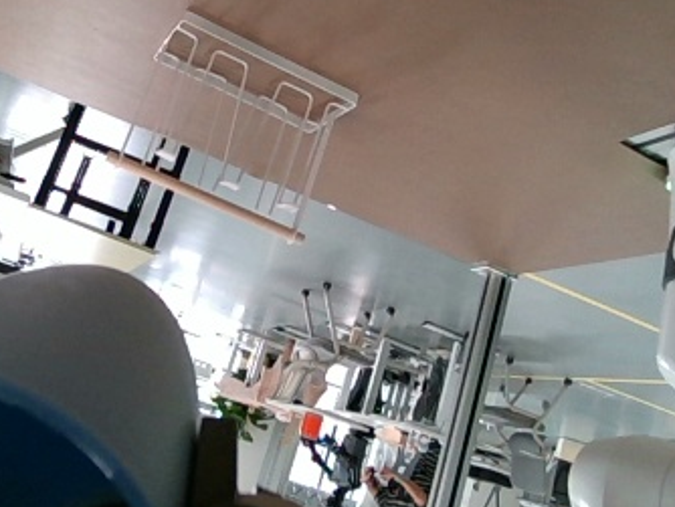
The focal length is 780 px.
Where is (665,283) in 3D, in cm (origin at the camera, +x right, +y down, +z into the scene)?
(30.8, 2.6, 78.3)

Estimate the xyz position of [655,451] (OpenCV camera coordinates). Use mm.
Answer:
(273, 170, 729)

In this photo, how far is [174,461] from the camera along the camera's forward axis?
0.131 m

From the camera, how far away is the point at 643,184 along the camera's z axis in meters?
0.940

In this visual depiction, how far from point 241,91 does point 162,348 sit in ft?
2.741

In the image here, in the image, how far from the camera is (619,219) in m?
1.060

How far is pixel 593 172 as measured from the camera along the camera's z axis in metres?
0.946

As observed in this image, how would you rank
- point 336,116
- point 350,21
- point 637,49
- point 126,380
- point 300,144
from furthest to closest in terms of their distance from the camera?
1. point 300,144
2. point 336,116
3. point 350,21
4. point 637,49
5. point 126,380

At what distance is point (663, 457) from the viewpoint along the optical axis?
0.717m

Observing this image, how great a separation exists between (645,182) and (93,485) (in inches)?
33.91

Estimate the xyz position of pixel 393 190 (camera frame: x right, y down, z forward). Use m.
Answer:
(0.081, -0.097, 1.200)

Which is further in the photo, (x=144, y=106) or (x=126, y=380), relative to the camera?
(x=144, y=106)

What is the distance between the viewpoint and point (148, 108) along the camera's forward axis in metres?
1.139

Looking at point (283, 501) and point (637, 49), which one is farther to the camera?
point (637, 49)

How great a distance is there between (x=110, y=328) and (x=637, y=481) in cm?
67.7

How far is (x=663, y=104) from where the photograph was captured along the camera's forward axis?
0.757 meters

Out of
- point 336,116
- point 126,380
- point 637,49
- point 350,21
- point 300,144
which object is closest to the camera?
point 126,380

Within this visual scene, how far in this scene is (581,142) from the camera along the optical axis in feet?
2.885

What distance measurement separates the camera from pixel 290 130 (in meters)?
1.043

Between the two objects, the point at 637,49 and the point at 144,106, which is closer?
the point at 637,49

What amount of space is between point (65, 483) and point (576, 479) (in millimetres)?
696

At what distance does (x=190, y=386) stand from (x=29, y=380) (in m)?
0.054
